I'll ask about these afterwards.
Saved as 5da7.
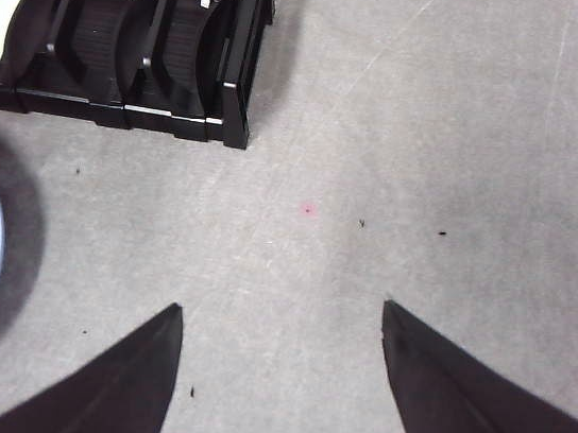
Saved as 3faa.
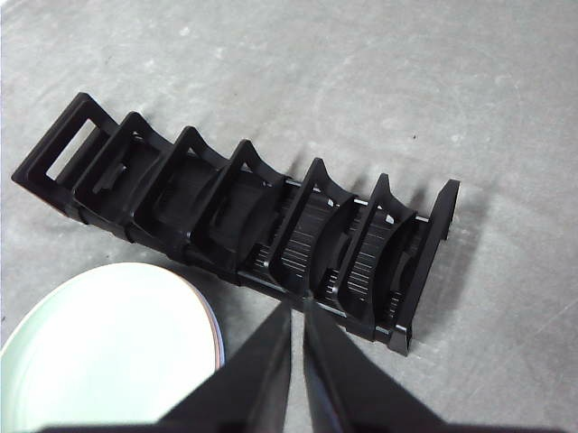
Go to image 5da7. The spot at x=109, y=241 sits 315 millimeters from the camera.
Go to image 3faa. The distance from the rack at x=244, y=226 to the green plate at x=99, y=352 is 173 millimeters.
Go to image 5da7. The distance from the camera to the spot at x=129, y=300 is 305 millimeters.
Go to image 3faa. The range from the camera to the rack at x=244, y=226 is 377 millimeters.
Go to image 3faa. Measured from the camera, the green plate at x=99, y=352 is 372 millimeters away.
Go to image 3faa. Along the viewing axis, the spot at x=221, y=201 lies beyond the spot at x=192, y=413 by 322 millimeters.
